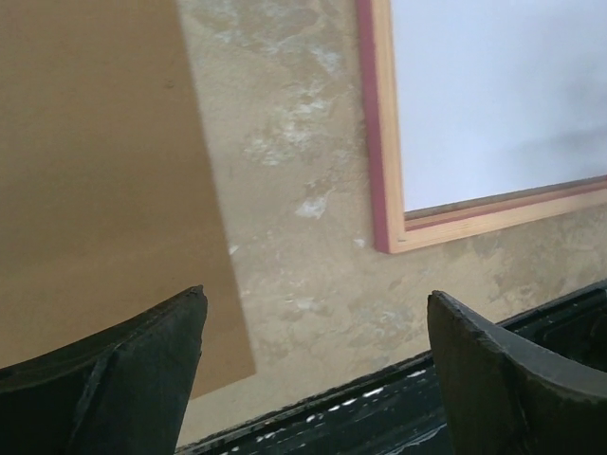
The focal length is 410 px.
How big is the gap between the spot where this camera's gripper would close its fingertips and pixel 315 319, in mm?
156

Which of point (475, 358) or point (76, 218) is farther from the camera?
point (76, 218)

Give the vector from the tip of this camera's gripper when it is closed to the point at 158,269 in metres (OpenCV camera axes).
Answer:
(-0.090, -0.001, 0.102)

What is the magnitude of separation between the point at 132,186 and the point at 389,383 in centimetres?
25.1

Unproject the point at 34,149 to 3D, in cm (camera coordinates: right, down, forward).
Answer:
(-13.7, -4.0, 21.9)

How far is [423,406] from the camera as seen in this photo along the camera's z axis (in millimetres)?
356

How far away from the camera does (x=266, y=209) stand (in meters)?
0.274

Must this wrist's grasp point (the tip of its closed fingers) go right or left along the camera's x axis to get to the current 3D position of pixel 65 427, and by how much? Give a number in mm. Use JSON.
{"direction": "left", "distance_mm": 46}

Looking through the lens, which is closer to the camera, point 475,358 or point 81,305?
point 475,358

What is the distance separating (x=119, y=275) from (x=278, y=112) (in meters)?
0.138

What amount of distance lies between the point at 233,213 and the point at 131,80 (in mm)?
94

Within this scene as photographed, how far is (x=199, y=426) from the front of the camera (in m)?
0.273

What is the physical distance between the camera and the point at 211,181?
0.256 m

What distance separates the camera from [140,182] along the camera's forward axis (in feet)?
0.789

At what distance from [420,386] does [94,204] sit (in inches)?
11.52

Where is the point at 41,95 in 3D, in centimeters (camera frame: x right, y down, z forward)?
(-13.2, -6.7, 21.8)

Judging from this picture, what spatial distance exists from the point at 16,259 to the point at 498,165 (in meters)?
0.355

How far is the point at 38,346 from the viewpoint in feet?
0.754

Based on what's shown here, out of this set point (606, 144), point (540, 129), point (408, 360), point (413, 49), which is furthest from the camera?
point (606, 144)

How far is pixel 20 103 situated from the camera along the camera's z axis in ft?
0.706

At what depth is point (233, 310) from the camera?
27.0 centimetres

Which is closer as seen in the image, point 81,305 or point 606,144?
point 81,305

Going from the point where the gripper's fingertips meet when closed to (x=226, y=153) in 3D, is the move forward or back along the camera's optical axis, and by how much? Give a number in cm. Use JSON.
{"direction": "forward", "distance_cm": 11.1}

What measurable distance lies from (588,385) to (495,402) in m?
0.024

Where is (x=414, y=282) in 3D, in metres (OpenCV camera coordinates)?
(0.093, 0.046, 0.332)

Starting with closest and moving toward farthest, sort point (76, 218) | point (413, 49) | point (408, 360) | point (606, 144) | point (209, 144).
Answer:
point (76, 218) < point (209, 144) < point (413, 49) < point (408, 360) < point (606, 144)

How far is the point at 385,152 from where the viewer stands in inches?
11.19
